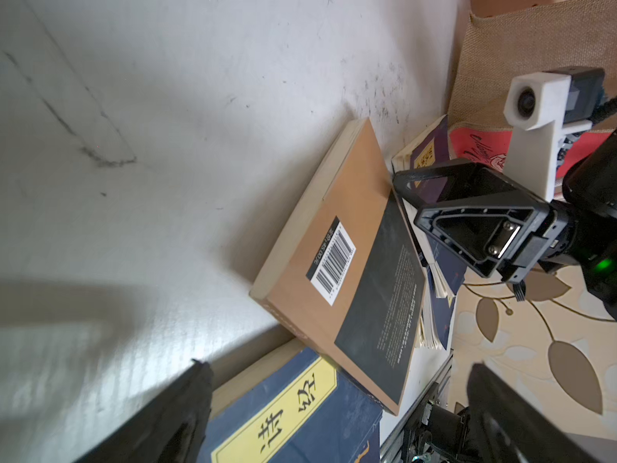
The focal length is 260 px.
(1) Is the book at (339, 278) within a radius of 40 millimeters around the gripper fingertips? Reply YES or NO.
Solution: NO.
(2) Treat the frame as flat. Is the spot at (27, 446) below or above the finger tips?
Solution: Below.
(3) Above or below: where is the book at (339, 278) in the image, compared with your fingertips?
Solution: Above.
